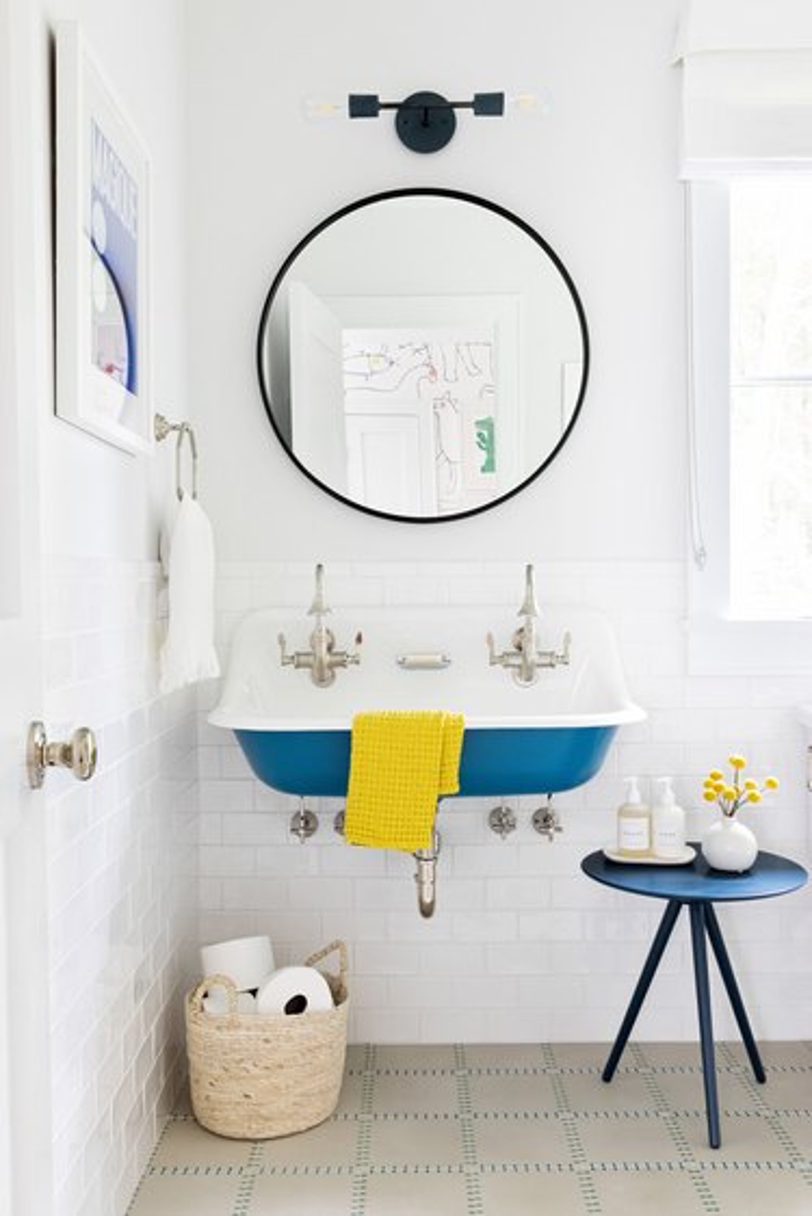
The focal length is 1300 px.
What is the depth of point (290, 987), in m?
2.67
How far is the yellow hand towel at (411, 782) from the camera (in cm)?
263.3
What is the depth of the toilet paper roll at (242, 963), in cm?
277.5
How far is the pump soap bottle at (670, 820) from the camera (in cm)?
283.8
